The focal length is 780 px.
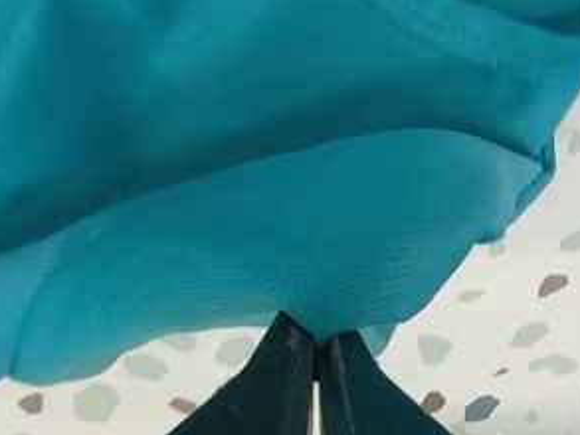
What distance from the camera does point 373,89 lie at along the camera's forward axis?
0.692ft

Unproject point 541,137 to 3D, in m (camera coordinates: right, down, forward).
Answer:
(0.071, -0.023, 0.218)

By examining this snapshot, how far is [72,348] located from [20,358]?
0.72 inches

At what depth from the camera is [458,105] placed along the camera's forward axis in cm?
21.0

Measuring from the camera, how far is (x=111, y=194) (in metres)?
0.219

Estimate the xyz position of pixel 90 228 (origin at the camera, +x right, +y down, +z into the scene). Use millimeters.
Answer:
(-54, 3, 213)

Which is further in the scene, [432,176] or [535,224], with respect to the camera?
[535,224]

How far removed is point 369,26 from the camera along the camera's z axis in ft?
0.666

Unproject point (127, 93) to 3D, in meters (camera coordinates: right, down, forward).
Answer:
(-0.043, -0.033, 0.210)

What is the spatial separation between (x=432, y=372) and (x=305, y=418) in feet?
0.671

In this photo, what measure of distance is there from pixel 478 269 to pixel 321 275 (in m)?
0.122

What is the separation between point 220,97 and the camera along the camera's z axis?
0.212m

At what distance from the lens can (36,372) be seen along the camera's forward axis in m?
0.223

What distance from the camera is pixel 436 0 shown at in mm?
199

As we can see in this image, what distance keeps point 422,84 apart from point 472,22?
0.067ft

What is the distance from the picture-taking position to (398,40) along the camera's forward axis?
0.671 feet

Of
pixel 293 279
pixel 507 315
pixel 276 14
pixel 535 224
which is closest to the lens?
pixel 293 279

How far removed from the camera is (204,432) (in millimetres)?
85

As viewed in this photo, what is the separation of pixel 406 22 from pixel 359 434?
141 millimetres

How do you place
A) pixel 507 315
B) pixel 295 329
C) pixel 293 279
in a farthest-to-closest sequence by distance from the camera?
pixel 507 315 > pixel 293 279 > pixel 295 329

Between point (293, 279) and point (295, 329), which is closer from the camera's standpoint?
point (295, 329)

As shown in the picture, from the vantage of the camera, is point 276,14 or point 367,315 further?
point 276,14

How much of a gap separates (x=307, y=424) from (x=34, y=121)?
0.146m
